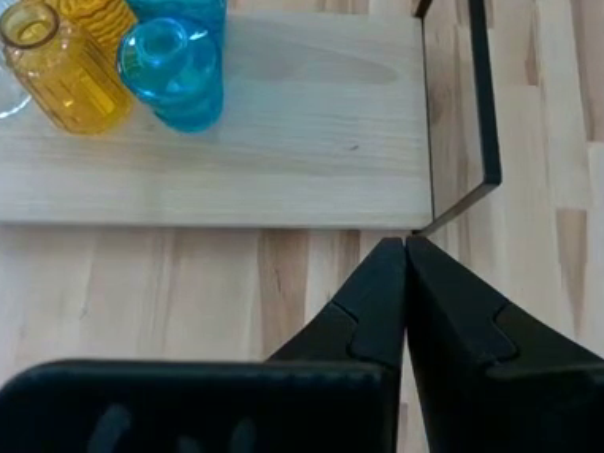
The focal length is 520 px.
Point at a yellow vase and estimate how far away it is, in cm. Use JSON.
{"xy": [57, 59], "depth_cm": 32.9}
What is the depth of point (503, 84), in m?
0.518
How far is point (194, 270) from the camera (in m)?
0.430
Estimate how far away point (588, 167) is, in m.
0.499
